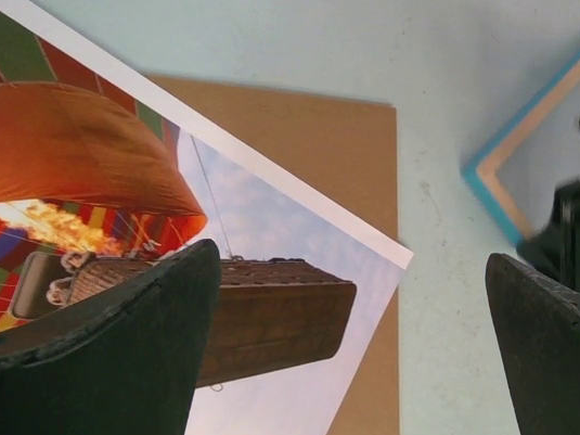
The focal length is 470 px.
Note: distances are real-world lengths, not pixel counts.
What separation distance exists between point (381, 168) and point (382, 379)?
0.564 feet

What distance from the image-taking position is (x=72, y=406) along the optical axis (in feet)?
0.26

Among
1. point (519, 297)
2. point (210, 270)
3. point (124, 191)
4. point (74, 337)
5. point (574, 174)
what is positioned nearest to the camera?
point (74, 337)

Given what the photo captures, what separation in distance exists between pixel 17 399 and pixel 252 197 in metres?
0.29

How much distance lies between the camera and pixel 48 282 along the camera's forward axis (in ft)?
1.04

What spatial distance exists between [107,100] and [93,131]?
0.02m

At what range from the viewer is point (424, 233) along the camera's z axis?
15.51 inches

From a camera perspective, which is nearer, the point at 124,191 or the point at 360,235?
the point at 124,191

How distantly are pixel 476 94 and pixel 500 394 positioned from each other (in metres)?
0.28

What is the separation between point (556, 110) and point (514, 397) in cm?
42.4

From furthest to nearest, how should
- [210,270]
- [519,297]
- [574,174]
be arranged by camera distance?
[574,174], [210,270], [519,297]

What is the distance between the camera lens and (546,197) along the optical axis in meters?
0.43

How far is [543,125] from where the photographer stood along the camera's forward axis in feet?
1.44

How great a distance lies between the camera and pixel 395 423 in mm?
371

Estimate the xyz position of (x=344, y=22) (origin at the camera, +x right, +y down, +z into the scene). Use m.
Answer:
(0.046, -0.165, 0.387)

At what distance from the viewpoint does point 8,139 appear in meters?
0.32

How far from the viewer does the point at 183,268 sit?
131 mm

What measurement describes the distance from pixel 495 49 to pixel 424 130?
4.88 inches

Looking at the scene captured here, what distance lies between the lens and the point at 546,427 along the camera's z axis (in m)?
0.10

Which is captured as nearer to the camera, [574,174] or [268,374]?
[268,374]

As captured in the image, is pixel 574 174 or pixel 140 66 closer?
pixel 140 66

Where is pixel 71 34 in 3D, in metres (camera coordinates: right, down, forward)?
(-0.144, -0.123, 0.330)

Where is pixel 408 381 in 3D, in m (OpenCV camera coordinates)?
(0.099, 0.137, 0.380)
